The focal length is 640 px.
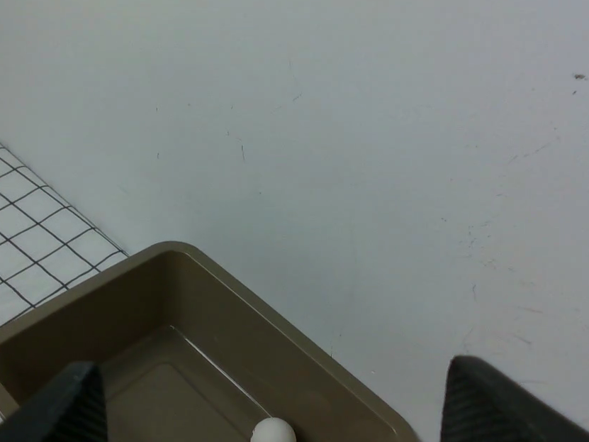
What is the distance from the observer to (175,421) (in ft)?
1.89

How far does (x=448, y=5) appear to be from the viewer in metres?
0.35

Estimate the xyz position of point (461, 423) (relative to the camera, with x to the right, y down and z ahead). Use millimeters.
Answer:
(28, 34, 111)

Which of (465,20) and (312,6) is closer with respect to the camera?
(465,20)

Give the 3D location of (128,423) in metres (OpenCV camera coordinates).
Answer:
(-0.148, 0.182, 0.564)

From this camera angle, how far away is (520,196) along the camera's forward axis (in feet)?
1.21

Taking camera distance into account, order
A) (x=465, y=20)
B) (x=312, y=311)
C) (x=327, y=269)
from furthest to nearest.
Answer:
(x=312, y=311) → (x=327, y=269) → (x=465, y=20)

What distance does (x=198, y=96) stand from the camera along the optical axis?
1.706 ft

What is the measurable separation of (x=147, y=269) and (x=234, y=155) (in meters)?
0.16

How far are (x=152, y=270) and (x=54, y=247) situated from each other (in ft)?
0.54

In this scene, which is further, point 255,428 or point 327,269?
point 255,428

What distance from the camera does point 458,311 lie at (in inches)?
17.10

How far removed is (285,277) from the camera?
0.55 meters

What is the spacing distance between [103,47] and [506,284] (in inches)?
15.79

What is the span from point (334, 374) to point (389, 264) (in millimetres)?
128

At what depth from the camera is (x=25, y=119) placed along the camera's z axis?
0.75 m

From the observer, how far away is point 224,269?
606 millimetres

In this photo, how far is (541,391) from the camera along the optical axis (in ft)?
1.37

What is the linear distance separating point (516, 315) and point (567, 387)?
53mm

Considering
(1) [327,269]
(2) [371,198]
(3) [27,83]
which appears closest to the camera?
(2) [371,198]

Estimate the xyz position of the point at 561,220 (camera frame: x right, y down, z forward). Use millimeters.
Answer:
(144, 0, 359)

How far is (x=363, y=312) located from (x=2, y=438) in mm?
427
